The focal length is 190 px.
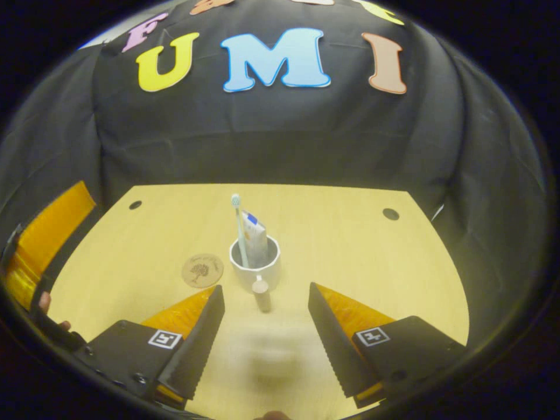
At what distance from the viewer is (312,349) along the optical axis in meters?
0.210

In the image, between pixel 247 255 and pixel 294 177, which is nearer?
pixel 247 255

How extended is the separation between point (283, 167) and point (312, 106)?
276 mm

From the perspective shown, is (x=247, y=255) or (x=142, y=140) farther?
(x=142, y=140)

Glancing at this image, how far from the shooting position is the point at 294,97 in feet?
1.675

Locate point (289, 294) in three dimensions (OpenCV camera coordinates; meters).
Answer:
(0.019, 0.169, 0.300)

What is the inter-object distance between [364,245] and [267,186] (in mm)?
359

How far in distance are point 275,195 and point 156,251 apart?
0.374 m

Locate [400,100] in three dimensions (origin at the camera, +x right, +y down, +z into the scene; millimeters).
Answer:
(431, -436, 443)

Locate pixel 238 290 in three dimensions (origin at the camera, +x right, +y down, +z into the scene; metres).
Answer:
(-0.074, 0.166, 0.308)

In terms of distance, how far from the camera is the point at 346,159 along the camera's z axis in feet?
2.059

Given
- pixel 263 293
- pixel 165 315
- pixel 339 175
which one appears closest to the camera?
pixel 165 315

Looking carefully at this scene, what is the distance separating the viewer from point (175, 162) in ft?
2.229

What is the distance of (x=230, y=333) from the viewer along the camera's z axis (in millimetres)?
234

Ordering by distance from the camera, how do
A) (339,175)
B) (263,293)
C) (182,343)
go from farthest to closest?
(339,175), (263,293), (182,343)

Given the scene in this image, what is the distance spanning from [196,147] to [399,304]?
32.31 inches

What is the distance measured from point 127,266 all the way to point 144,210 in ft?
0.808

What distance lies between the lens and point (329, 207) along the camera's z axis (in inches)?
19.71

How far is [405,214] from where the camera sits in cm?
46.8

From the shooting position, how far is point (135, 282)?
0.957 feet

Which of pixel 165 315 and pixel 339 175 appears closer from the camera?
pixel 165 315

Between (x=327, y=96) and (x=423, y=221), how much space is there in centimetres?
53.1

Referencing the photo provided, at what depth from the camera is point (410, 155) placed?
22.07 inches
